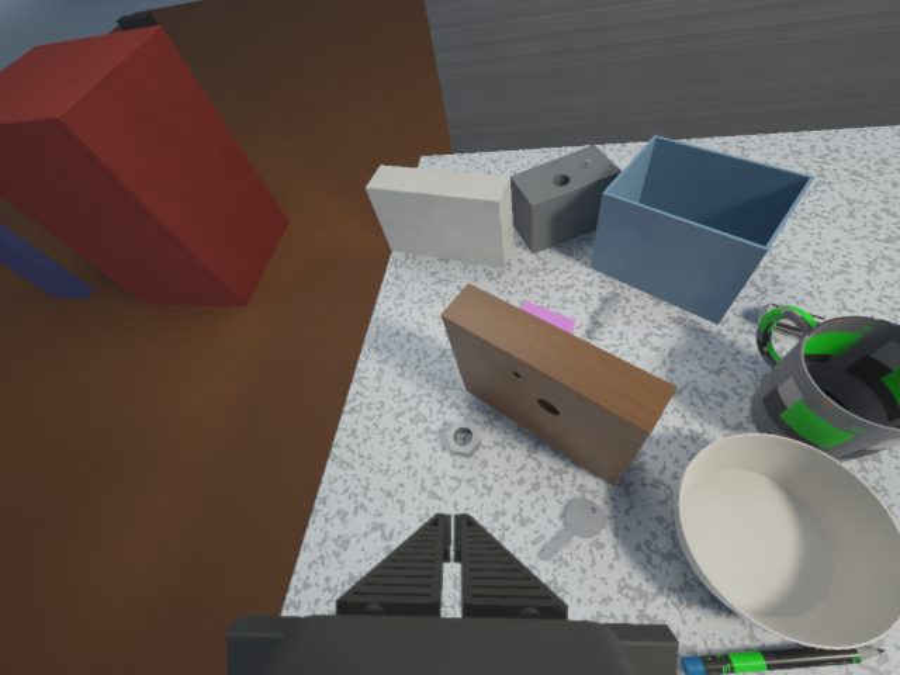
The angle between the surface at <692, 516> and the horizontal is 0°.
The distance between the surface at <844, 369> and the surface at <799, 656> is 193 millimetres.
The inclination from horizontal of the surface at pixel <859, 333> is 90°.
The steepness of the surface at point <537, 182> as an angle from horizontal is 0°.
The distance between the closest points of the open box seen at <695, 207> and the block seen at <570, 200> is 14 millimetres.
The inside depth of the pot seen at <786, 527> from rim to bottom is 45 millimetres.
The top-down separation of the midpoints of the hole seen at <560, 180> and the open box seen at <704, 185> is 122 millimetres.
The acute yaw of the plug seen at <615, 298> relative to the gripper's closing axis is 53°.
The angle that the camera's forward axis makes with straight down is 34°.
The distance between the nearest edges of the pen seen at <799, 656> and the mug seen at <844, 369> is 105 millimetres.
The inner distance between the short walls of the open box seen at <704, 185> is 122 millimetres.
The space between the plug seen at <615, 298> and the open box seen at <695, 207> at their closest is 19 millimetres.
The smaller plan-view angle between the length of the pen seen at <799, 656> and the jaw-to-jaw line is 6°.
